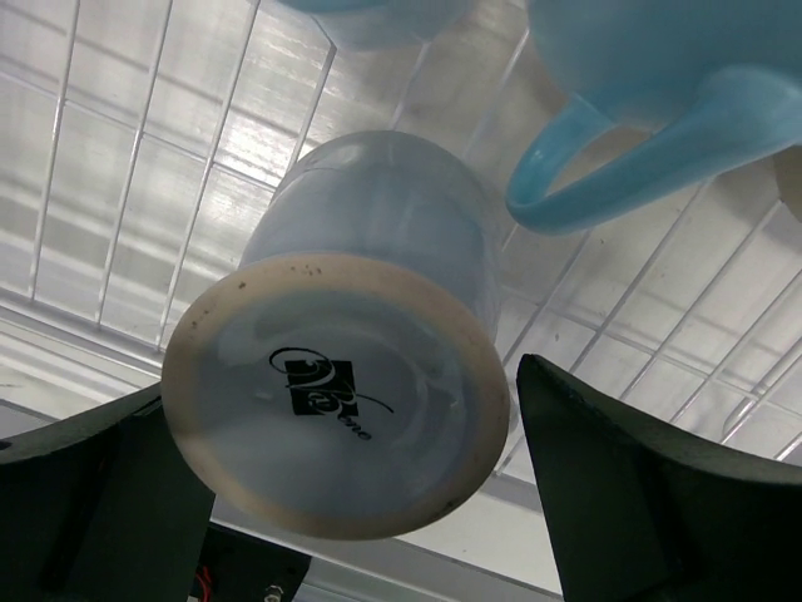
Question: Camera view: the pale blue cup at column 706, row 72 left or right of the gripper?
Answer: right

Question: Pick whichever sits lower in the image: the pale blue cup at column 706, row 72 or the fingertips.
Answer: the fingertips

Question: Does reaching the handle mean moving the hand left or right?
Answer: right

